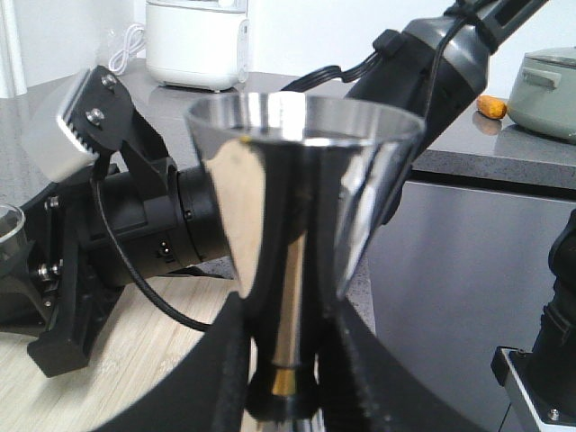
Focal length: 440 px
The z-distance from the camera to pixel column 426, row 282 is 82 cm.
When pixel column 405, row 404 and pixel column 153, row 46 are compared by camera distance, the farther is pixel column 153, row 46.
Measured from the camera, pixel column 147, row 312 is 28 cm away.
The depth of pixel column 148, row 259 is 25 cm.
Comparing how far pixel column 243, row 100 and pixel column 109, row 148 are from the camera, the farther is pixel column 109, row 148.
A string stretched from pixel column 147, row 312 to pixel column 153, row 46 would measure 78 cm.
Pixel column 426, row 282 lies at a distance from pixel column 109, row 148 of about 72 cm.
